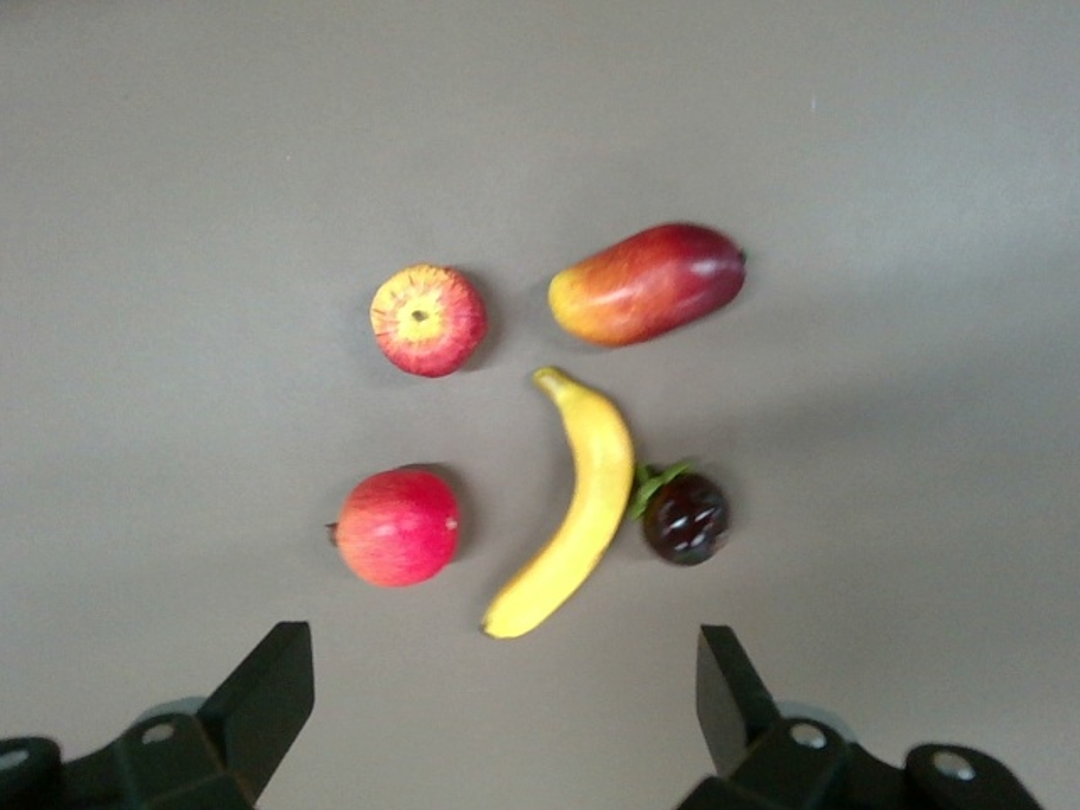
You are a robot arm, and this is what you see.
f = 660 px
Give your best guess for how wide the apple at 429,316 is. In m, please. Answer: 0.066 meters
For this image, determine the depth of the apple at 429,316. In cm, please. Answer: 39.0 centimeters
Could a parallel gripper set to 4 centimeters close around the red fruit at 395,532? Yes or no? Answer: no
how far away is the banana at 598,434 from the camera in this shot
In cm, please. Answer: 42.5 centimeters
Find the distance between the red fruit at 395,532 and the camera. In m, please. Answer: 0.404 meters
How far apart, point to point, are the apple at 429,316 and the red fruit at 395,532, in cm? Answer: 13.4 centimeters
